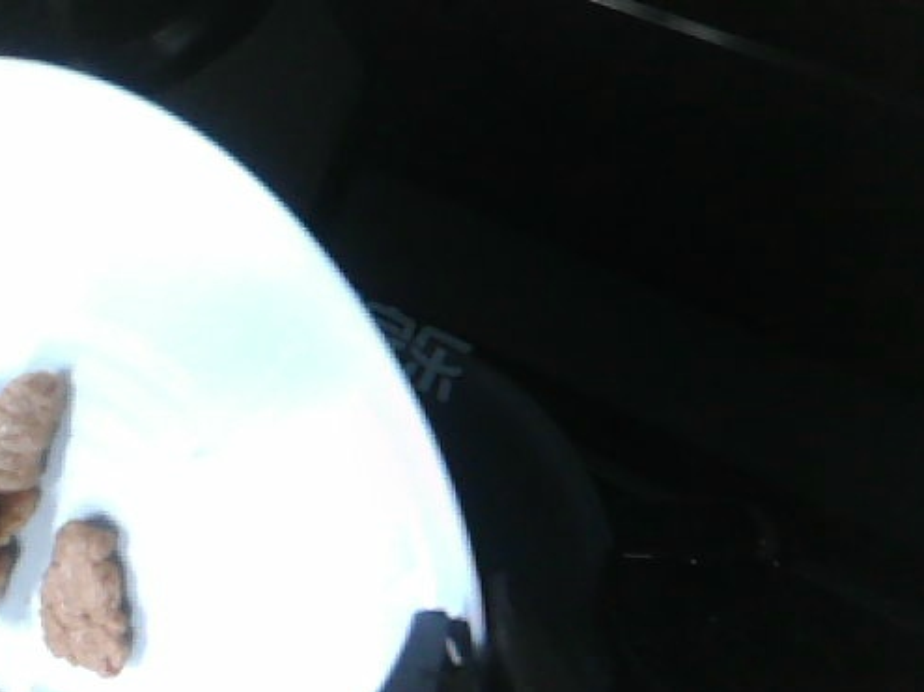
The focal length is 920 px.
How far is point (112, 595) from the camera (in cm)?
14.7
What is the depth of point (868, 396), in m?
0.191
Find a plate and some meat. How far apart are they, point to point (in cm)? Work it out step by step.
Plate: pixel (249, 433), depth ~ 13.5 cm
Meat: pixel (83, 614), depth ~ 14.8 cm
Offset across the image ~ 4.1 cm
Depth offset = 14.8 - 13.5 = 1.3 cm
Straight-line distance = sqrt(offset across the image**2 + depth offset**2) = sqrt(4.1**2 + 1.3**2) = 4.3 cm
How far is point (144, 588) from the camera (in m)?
0.147
